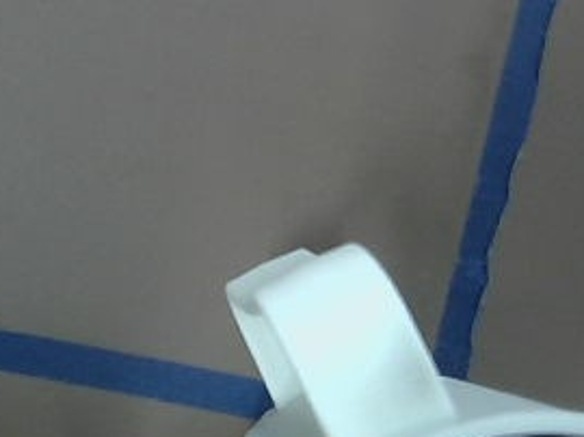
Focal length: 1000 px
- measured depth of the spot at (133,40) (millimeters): 240
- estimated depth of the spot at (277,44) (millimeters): 248
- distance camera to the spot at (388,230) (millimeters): 254
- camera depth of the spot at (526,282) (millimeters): 262
